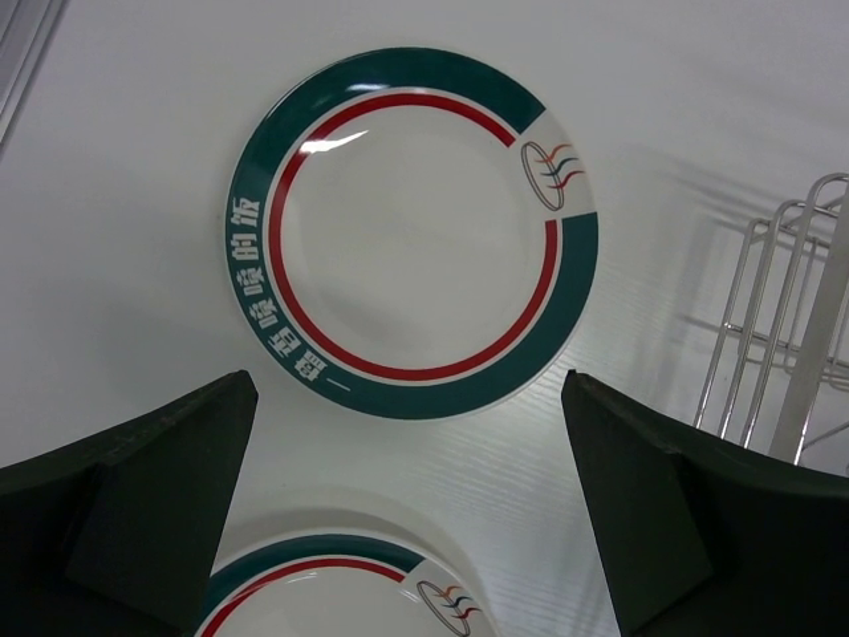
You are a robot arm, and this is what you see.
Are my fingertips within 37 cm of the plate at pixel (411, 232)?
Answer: Yes
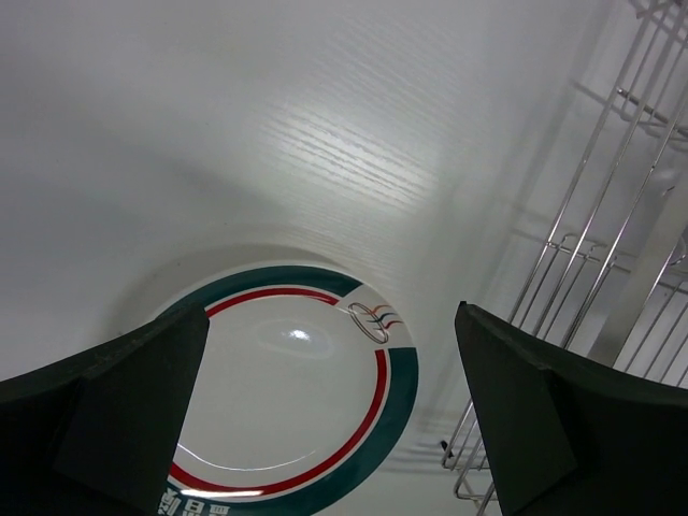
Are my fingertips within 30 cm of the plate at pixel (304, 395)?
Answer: Yes
